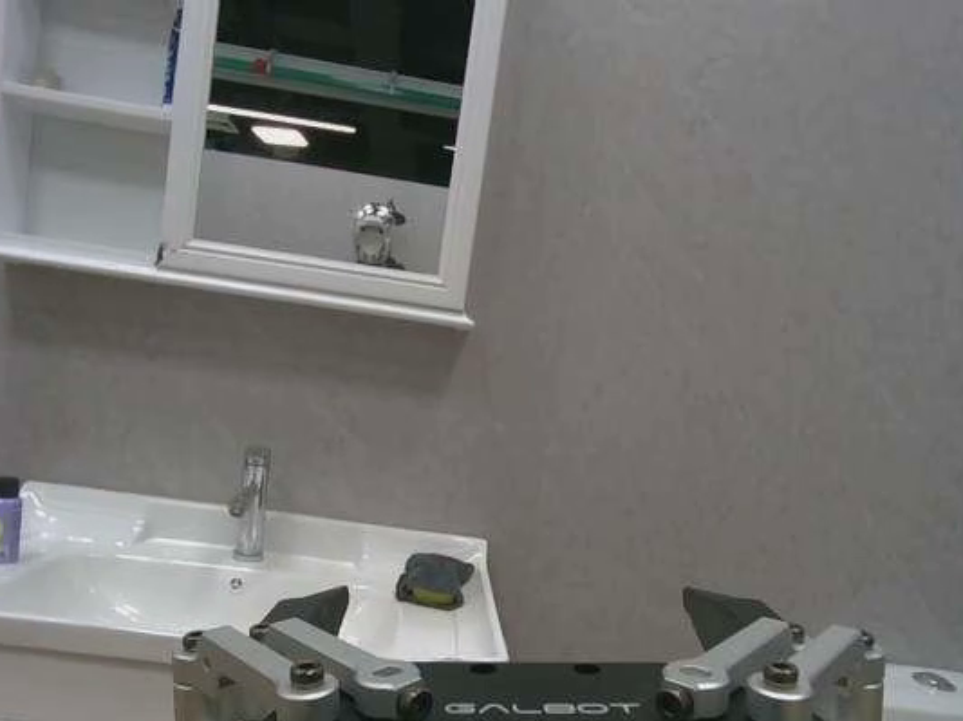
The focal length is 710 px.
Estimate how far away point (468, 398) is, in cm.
115.9
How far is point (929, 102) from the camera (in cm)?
111.1
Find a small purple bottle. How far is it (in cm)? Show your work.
Position in the image: (2, 521)
Opposite edges: (0, 563), (4, 478)
Size in the image = √((4 - 0)² + (563 - 478)²) = 85 px
True size ≈ 11.4 cm
Depth = focal length · true size / size in the image = 710 · 11.4 / 85 = 95.2 cm
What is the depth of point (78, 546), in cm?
106.0
